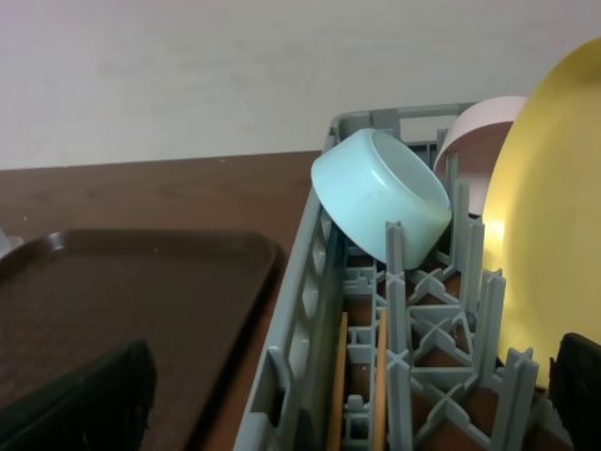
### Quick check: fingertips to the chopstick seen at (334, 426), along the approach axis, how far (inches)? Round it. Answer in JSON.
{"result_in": 4}

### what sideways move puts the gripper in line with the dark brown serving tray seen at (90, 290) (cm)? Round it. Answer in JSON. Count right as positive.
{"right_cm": -24}

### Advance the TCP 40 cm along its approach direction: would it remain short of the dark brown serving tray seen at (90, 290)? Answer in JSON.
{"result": false}

